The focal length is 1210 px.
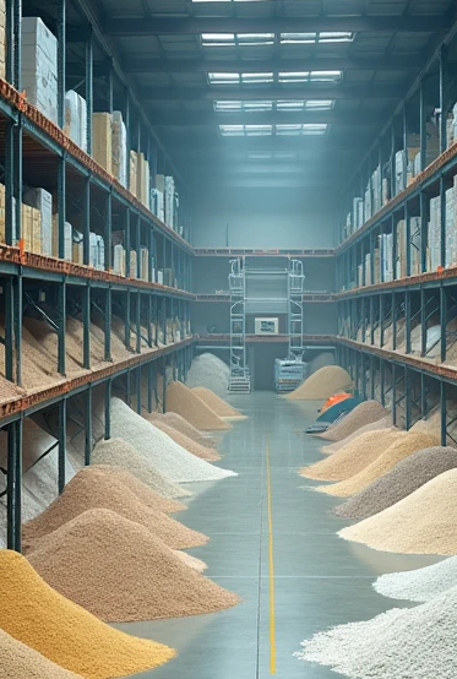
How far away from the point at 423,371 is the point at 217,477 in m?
4.50

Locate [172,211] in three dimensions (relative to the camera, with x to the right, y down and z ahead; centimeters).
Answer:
(-178, -405, 3876)

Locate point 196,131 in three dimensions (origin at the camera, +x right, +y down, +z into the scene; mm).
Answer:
(-1029, -6777, 40050)

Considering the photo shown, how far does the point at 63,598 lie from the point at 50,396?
209 inches

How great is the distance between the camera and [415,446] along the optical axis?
69.2 feet

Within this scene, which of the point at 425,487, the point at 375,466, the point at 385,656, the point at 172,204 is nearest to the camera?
the point at 385,656

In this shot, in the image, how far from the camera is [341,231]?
50.0m

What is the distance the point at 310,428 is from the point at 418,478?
14.8m

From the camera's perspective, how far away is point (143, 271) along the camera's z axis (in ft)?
98.9

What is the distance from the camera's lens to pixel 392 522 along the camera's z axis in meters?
16.6

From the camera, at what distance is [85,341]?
1894cm

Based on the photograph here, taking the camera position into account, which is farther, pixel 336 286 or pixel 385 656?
pixel 336 286

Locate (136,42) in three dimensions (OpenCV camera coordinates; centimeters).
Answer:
(-198, -642, 2665)

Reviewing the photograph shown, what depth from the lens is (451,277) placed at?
20.6m

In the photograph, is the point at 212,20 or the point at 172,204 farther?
the point at 172,204

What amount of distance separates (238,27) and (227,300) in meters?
27.5

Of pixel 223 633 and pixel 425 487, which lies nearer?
pixel 223 633

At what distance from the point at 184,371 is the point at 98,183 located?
2464 centimetres

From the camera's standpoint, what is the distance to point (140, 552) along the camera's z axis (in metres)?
13.3

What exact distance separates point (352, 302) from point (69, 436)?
2319 cm

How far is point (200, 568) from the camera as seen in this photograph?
47.6ft

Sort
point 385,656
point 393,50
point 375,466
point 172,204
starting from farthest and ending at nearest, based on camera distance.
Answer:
point 172,204, point 393,50, point 375,466, point 385,656

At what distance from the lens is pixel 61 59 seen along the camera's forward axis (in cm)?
1732
